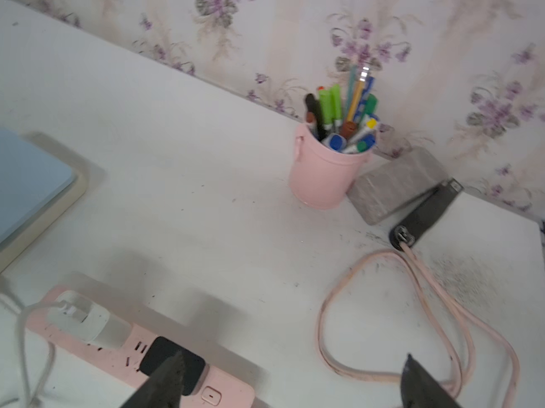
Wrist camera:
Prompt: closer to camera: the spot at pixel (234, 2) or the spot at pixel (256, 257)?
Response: the spot at pixel (256, 257)

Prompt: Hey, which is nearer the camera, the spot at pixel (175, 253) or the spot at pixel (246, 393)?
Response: the spot at pixel (246, 393)

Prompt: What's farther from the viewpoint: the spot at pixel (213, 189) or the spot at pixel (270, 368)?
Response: the spot at pixel (213, 189)

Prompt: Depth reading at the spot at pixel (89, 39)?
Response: 20.6 inches

